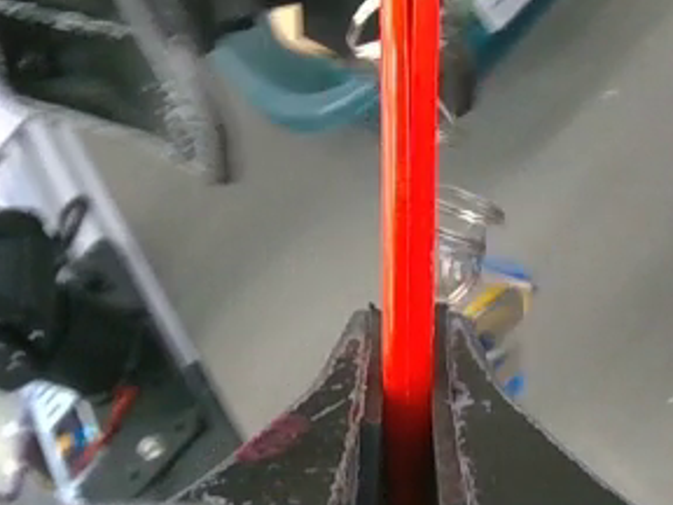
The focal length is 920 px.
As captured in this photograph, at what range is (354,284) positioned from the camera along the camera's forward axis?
539 millimetres

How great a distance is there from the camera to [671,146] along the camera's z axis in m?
0.442

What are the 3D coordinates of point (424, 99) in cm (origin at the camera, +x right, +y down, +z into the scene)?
(1.0, -1.8, 10.5)

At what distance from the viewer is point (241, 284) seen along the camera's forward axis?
0.597 metres

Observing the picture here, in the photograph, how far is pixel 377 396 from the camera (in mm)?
110

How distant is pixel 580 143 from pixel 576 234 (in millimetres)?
53

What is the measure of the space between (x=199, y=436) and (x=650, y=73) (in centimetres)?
33.4

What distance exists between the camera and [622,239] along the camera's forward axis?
44.1 cm

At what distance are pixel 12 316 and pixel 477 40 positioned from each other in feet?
0.981

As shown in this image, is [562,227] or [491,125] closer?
[562,227]

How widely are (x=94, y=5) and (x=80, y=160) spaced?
1.927ft

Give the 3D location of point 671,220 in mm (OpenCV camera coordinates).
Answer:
(162, -15, 427)

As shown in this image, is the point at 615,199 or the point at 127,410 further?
the point at 127,410

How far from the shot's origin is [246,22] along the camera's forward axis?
25.6 cm

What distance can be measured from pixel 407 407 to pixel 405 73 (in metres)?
0.039

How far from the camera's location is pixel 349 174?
0.574 m

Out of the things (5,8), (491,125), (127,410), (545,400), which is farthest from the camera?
(127,410)

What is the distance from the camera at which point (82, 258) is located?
685mm

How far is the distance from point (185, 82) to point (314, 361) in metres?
0.370

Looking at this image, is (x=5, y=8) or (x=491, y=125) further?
(x=491, y=125)

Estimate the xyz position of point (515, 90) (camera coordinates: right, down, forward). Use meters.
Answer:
(0.103, -0.094, 0.516)

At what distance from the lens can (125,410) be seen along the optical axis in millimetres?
605

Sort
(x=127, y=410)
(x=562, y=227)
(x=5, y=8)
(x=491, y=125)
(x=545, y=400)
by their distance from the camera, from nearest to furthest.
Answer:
(x=5, y=8) < (x=545, y=400) < (x=562, y=227) < (x=491, y=125) < (x=127, y=410)
